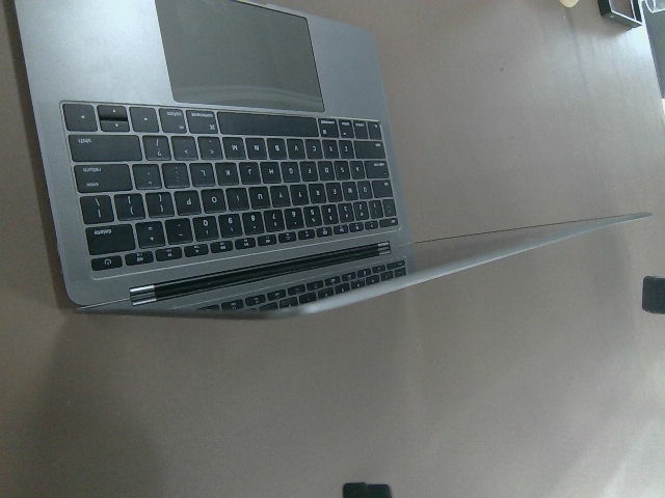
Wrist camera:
Which lies at the greater depth: the spot at pixel (329, 56) or the spot at pixel (133, 54)?
=> The spot at pixel (329, 56) is farther.
Determine whether the spot at pixel (341, 479) is located at a distance greater than 200 mm from the camera.
=> yes
Between the spot at pixel (329, 56) and the spot at pixel (133, 54), how far is it in millimetres?
=> Straight line: 178 mm.
